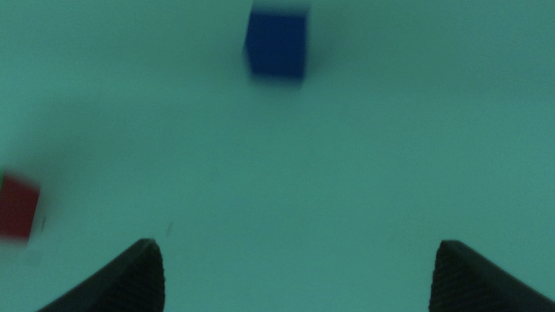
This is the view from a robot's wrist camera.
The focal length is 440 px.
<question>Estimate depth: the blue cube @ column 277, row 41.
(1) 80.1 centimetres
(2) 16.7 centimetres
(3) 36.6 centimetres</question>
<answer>(3)</answer>
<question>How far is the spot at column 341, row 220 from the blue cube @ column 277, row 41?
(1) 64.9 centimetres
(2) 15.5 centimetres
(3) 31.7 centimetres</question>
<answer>(2)</answer>
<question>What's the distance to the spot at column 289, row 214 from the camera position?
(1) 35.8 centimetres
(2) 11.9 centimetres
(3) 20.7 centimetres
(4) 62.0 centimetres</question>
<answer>(1)</answer>
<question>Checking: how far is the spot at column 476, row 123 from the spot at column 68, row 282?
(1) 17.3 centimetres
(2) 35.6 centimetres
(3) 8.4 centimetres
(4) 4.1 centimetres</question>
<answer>(2)</answer>
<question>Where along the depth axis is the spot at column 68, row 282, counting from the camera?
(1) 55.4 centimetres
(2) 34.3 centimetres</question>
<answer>(2)</answer>
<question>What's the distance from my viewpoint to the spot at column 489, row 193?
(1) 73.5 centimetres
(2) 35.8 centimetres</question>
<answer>(2)</answer>
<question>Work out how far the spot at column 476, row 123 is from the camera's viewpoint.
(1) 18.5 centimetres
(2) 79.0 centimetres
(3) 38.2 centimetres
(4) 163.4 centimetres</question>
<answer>(3)</answer>
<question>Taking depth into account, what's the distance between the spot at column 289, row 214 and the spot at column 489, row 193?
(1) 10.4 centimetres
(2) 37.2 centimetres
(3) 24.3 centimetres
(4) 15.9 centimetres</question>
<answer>(4)</answer>
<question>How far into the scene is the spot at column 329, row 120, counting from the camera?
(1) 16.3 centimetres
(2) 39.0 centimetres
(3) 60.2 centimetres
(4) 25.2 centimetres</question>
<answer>(2)</answer>
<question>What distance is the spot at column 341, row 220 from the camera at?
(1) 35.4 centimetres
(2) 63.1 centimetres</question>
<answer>(1)</answer>
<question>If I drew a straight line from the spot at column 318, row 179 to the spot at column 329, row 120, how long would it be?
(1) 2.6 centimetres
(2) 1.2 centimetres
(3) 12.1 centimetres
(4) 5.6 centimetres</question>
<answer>(4)</answer>
